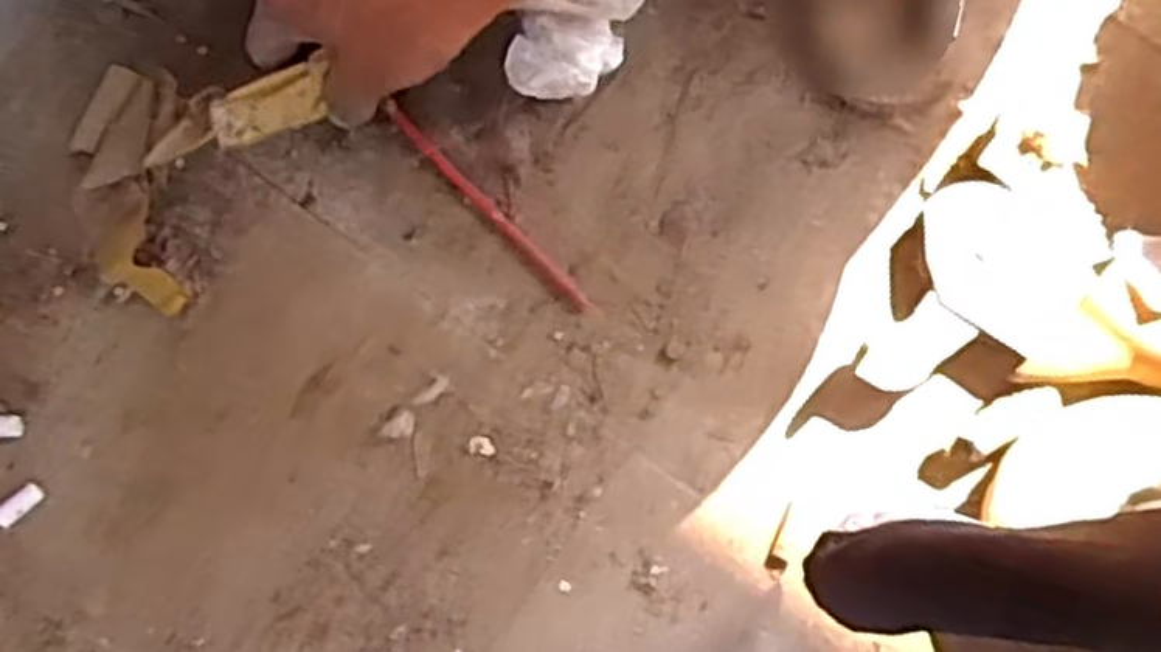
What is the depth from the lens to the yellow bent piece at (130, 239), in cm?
49.3
